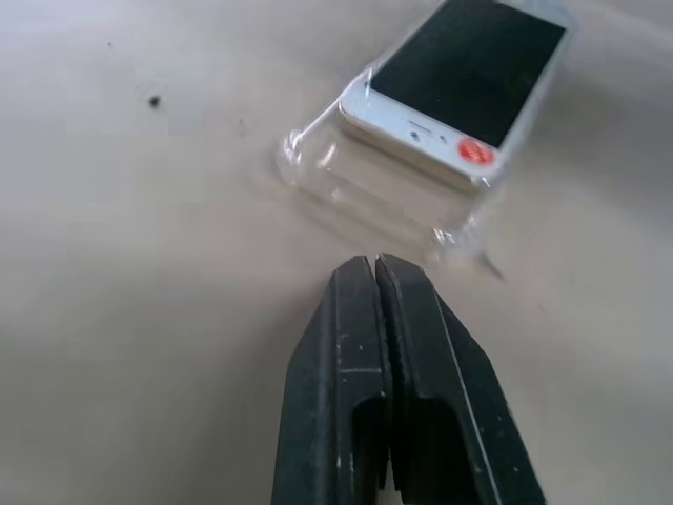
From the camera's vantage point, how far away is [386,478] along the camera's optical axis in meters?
0.069

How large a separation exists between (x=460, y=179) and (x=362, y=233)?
3.8cm

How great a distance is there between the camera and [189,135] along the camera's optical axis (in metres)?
0.126

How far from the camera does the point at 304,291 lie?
120 millimetres

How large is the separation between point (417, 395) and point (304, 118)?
0.104 metres

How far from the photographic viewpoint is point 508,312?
102 mm

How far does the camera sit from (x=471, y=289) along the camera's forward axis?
4.12 inches

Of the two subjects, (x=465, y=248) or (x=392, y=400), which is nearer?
(x=392, y=400)

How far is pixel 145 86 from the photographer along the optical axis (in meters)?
0.138

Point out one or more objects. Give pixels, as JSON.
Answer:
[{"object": "clear plastic phone case", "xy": [363, 189]}]

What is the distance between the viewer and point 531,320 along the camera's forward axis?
102 mm

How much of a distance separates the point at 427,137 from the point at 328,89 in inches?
1.56

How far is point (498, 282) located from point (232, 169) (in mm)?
80

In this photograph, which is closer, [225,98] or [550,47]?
[225,98]

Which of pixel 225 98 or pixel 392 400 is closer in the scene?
pixel 392 400

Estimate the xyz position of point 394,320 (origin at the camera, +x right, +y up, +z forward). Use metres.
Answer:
(0.011, -0.013, 0.078)

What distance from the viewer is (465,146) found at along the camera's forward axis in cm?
13.3

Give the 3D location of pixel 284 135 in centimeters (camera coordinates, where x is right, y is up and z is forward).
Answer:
(-1.7, 3.8, 13.1)
